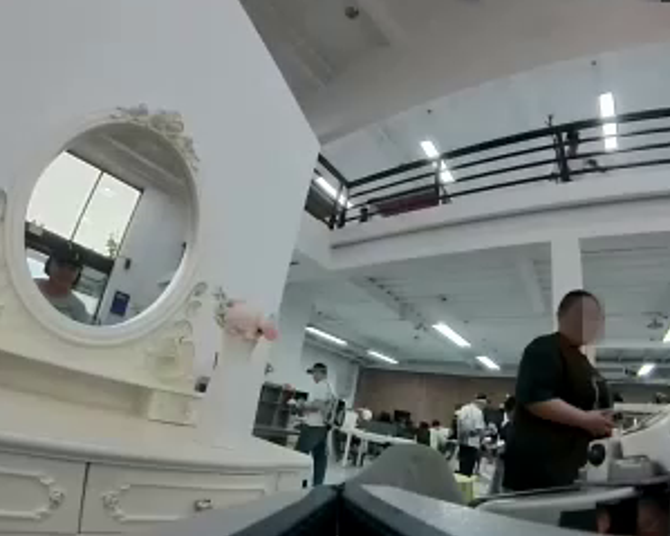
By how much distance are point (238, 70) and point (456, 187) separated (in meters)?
3.030

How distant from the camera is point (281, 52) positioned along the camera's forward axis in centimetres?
441.2

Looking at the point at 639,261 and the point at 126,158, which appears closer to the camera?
the point at 126,158

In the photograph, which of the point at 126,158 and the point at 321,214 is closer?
the point at 126,158

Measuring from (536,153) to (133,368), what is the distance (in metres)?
3.992

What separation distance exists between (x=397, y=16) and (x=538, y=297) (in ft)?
12.826

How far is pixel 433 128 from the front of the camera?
410.9 cm

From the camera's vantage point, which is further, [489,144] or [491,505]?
[489,144]

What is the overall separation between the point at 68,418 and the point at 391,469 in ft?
3.771

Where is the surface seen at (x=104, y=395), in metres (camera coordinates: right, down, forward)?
(-0.562, 0.292, 0.687)

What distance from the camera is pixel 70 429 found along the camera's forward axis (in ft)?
1.383

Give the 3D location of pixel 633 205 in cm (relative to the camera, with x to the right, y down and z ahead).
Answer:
(226.2, -56.3, 212.4)

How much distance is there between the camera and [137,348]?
82.2cm

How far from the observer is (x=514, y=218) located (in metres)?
2.745

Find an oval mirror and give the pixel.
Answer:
(104, 232)

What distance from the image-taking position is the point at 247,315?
0.707 metres

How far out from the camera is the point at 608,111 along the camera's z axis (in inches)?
125.29

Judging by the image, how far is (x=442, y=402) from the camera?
498.9 cm
